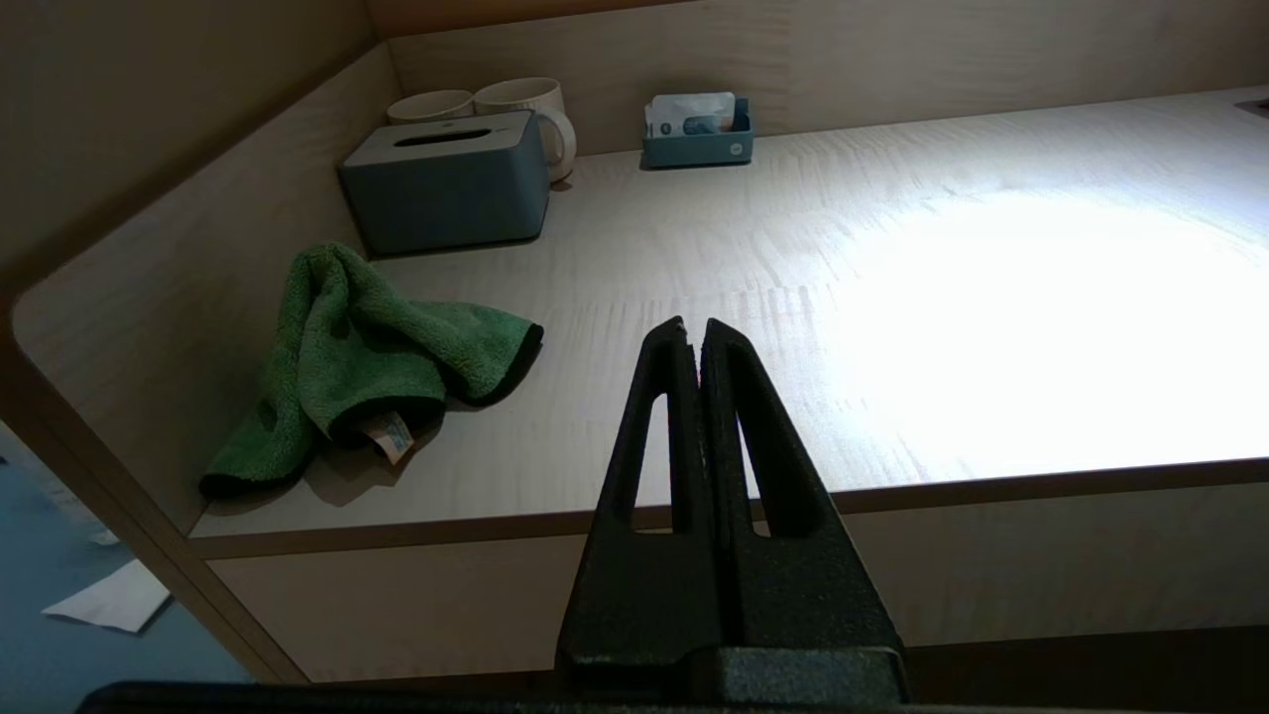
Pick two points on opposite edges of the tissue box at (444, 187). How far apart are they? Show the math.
Real span ~ 12.1 cm
Endpoints: (437, 121), (451, 247)
Span in the image = sqrt((451 - 437)**2 + (247 - 121)**2) = 127 px
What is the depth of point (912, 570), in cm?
37.0
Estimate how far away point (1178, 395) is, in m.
0.359
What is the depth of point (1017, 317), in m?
0.429
